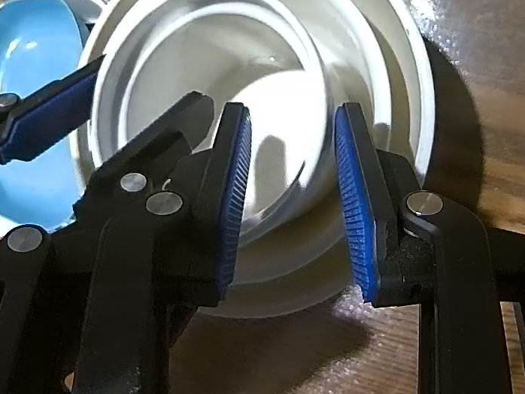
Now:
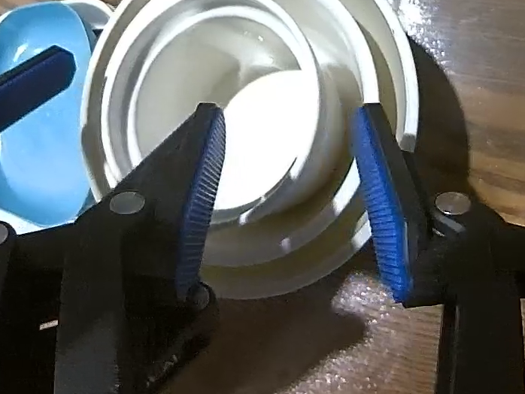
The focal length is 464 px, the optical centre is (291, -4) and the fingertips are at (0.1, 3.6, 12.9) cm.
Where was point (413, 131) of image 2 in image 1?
[429, 137]
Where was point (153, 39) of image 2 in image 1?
[146, 36]
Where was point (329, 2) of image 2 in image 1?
out of view
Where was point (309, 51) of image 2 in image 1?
[313, 49]
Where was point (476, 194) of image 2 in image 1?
[479, 200]
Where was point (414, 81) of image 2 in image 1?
[430, 82]
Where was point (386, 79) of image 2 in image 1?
[398, 79]
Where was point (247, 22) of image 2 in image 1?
[246, 18]
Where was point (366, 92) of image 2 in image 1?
[376, 93]
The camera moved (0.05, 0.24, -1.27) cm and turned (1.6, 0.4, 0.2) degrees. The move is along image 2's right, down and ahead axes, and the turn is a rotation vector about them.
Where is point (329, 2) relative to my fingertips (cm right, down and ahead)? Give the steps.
Same point in image 1: out of view, so can't triangulate
Depth by eye ≈ 16.1 cm
Right of the camera = (x - centre x) × depth / focal length = (329 - 291) × 16.1 / 464 = 1.3 cm
Down from the camera = (y - centre y) × depth / focal length = (2 - (-4)) × 16.1 / 464 = 0.2 cm
Offset = (right, down, depth) - fingertips = (1.3, 0.2, 16.1) - (0.1, 3.6, 12.9) = (1.2, -3.4, 3.2) cm
Between the fingers? no
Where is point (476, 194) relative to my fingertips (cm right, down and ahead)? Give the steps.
Same point in image 1: (479, 200)
Lens distortion: too large to triangulate
Depth by eye ≈ 16.8 cm
Right of the camera ≈ 7.6 cm
Down from the camera ≈ 8.1 cm
Offset = (right, down, depth) - fingertips = (7.6, 8.1, 16.8) - (0.1, 3.6, 12.9) = (7.5, 4.5, 3.9) cm
Between the fingers? no
